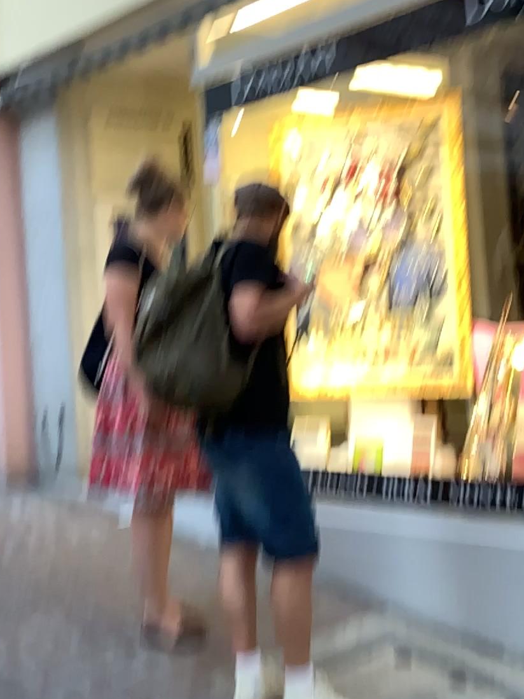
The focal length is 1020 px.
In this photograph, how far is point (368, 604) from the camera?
414 centimetres

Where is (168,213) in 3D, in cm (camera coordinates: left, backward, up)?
(35, -381, 51)

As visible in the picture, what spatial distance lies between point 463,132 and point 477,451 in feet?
4.70

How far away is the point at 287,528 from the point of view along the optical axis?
3.12 metres

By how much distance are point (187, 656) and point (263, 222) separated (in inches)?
60.4

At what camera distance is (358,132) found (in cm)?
482

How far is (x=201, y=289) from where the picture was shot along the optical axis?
307 centimetres

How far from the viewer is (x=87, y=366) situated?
3736 millimetres

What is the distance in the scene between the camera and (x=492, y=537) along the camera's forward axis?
3693 millimetres

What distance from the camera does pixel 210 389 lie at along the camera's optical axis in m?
3.08

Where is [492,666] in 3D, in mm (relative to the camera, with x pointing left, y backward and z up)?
(-731, -3349, -1002)

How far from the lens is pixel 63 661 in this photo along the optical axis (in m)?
3.40

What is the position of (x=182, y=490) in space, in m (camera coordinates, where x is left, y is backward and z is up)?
(0.29, -3.78, -0.51)

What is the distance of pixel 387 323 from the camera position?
483cm
